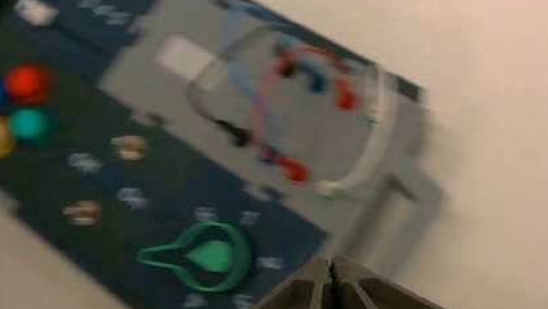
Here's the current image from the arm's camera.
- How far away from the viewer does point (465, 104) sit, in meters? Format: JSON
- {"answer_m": 0.427}
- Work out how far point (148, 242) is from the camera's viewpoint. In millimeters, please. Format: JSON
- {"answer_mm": 363}
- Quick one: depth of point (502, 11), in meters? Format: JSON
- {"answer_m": 0.441}
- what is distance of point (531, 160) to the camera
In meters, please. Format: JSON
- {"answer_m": 0.404}
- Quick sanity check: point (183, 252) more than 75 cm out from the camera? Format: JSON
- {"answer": false}
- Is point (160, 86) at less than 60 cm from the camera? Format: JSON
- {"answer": true}
